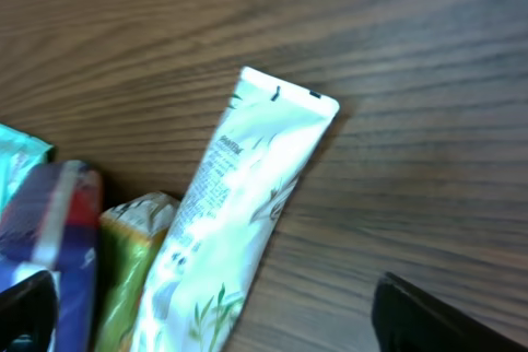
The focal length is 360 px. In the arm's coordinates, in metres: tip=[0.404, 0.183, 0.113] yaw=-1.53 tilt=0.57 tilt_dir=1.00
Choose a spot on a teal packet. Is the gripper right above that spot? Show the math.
Teal packet: at (15, 151)
Where the gripper would land: (311, 203)
Gap right in the picture ~ -0.244 m
Gap up in the picture ~ 0.018 m
Picture right, in the arm's axes = (cos(yaw), sin(yaw)) = (cos(-1.53), sin(-1.53)) = (0.041, -0.999)
Picture up, in the arm's axes = (-sin(yaw), cos(yaw)) = (0.999, 0.041)
Move = gap right * picture right + gap up * picture up = -0.244 * (0.041, -0.999) + 0.018 * (0.999, 0.041) = (0.008, 0.244) m
New position = tip + move = (0.404, 0.183) + (0.008, 0.244) = (0.412, 0.427) m
Distance to move = sqrt(0.008**2 + 0.244**2) = 0.244 m
Lined up (within 0.02 m)? 0.244 >= 0.02, so no
